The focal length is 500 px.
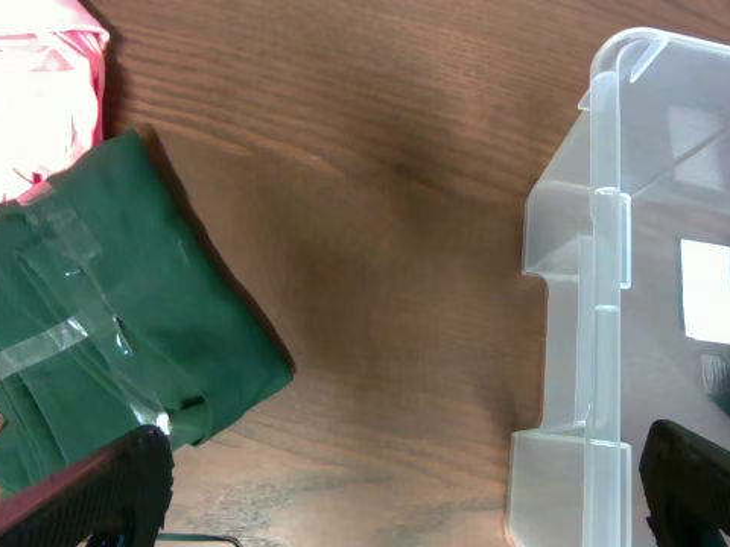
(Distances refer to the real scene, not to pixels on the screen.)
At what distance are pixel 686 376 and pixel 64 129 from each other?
414 mm

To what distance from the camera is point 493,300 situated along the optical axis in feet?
1.056

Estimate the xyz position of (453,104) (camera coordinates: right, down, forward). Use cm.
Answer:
(6.6, -12.4, 35.8)

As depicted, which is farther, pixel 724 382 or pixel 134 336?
pixel 724 382

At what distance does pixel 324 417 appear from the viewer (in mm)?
296

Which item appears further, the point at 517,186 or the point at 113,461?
the point at 517,186

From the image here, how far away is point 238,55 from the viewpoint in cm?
35.5

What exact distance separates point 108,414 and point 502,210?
0.867 feet

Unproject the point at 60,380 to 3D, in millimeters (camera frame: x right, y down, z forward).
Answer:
(-147, 52, 247)

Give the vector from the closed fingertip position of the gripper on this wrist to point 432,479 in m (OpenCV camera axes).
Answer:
(0.036, 0.089, 0.196)

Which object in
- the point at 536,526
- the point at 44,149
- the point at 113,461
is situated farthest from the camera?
the point at 44,149

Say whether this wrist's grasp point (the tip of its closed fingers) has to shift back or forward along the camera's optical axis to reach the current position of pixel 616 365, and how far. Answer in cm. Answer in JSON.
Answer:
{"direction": "forward", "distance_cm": 8.4}

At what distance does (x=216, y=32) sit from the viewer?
0.358m

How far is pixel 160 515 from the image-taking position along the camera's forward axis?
9.5 centimetres

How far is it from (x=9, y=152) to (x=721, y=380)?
1.503 ft

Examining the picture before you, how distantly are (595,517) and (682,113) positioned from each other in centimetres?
21.9

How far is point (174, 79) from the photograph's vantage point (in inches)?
13.63

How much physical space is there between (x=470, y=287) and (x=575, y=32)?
0.767ft

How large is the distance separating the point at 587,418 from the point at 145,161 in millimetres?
271

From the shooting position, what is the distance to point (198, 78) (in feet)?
1.141

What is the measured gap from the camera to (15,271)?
24.9 cm

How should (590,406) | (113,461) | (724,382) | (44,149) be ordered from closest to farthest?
(113,461)
(590,406)
(44,149)
(724,382)

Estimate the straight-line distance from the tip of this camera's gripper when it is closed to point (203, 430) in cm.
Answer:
18.9

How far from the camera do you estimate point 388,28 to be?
1.216ft

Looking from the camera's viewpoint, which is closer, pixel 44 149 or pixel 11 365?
pixel 11 365

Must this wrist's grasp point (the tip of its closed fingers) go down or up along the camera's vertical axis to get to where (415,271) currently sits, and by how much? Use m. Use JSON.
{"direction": "up", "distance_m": 0.035}

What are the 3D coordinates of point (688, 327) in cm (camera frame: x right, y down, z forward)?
(22.1, 3.7, 32.2)
